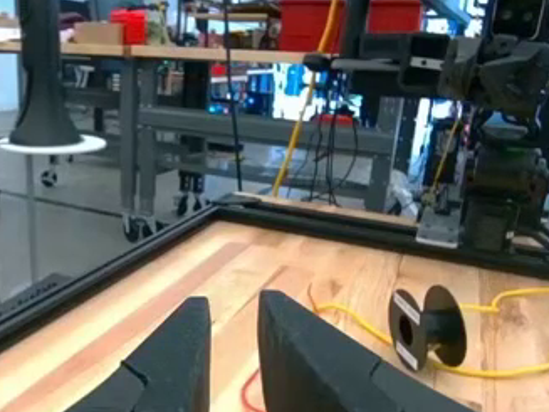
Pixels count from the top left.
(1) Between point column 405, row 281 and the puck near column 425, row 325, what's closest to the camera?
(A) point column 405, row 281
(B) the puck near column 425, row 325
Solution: (B)
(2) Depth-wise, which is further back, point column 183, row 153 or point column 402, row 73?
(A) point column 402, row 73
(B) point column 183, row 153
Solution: (B)
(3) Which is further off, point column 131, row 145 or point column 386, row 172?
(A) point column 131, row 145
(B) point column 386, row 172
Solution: (A)
